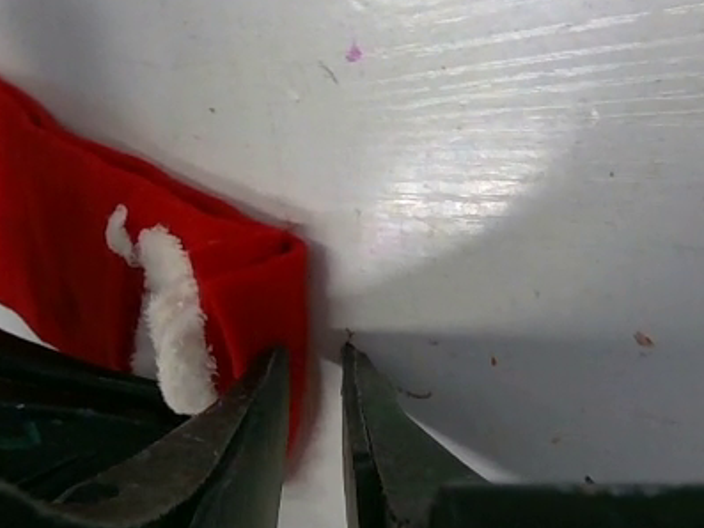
estimated depth of pixel x=73, y=383 - 16.1 centimeters
pixel x=11, y=218 z distance from camera - 20.9 centimeters
depth to pixel x=461, y=194 - 11.8 centimeters
measured depth of pixel x=190, y=46 - 14.5 centimeters
deeper of pixel x=616, y=372 and pixel x=268, y=247 - Pixel x=268, y=247
